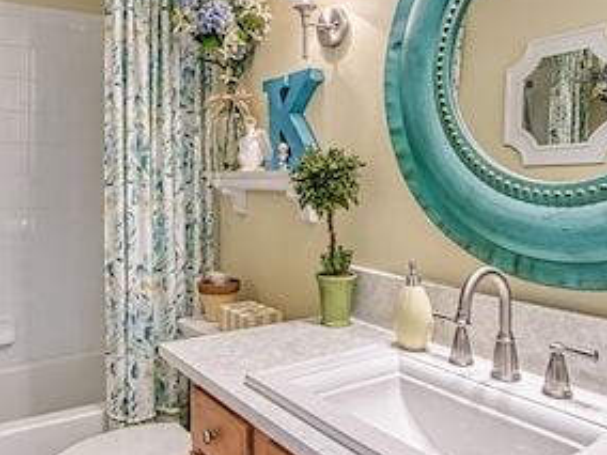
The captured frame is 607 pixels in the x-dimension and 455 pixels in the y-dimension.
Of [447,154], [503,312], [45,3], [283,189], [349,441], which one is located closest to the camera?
[349,441]

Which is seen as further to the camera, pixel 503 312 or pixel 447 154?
pixel 447 154

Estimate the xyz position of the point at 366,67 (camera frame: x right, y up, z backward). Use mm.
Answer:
(182, 482, -1691)

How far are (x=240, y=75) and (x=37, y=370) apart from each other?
1853mm

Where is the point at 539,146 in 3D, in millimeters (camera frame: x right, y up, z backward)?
(508, 181, -1265)

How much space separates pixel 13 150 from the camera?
2.79 meters

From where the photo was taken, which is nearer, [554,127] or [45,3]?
[554,127]

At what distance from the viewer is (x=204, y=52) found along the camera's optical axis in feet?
7.12

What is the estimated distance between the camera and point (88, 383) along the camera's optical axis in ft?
9.97

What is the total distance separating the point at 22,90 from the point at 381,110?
6.68 feet

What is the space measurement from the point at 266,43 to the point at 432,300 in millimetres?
1204

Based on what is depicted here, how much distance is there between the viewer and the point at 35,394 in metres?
2.89

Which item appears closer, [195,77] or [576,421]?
[576,421]

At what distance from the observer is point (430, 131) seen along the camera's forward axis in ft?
4.79

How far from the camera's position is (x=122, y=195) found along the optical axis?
214cm

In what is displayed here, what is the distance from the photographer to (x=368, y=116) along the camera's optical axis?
1693mm

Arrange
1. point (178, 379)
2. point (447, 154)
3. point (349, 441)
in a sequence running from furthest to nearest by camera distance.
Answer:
point (178, 379) → point (447, 154) → point (349, 441)

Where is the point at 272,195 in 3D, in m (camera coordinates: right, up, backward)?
(-0.12, 0.13, -2.14)

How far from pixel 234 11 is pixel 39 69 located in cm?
135

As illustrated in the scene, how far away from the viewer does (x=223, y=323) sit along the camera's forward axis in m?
1.98

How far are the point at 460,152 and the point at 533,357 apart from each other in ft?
1.61

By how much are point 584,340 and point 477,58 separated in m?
0.67

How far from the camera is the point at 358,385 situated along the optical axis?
4.22 feet
